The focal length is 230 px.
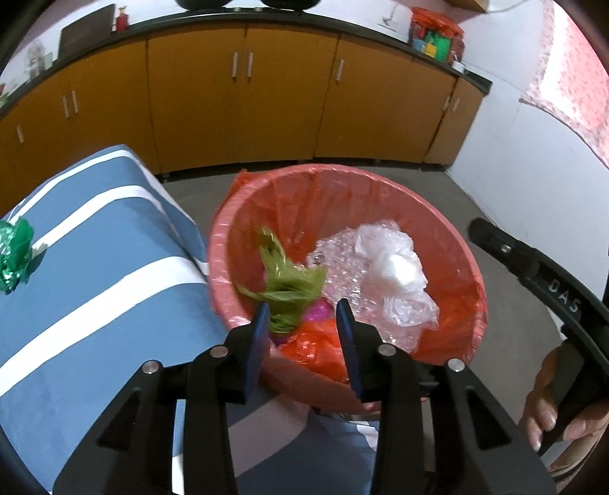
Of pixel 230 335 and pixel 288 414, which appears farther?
pixel 288 414

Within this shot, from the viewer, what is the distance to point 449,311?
0.213 m

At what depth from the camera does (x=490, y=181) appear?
117.7 centimetres

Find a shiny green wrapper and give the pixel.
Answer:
(15,251)

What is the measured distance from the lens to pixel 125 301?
132 millimetres

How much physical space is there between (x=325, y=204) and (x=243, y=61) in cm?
77.4

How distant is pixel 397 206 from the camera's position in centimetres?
29.8

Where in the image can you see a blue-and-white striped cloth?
(95, 274)

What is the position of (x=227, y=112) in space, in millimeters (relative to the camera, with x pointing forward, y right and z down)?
(814, -315, -551)

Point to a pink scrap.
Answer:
[319, 310]

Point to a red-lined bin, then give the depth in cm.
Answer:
(418, 201), 27.7 cm

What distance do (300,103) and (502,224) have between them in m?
1.449

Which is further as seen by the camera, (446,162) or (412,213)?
(446,162)

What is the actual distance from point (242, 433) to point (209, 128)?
102.3cm

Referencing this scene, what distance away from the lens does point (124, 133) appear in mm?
682

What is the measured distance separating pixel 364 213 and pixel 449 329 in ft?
0.641

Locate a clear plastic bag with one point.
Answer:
(396,266)

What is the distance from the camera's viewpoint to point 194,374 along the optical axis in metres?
0.060

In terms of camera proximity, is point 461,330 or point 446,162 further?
point 446,162

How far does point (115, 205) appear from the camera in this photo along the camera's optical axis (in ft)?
0.603

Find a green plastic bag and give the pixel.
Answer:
[290,280]

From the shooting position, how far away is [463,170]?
1383 mm

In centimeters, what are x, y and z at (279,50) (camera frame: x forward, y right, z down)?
(66.5, -9.3, -75.6)
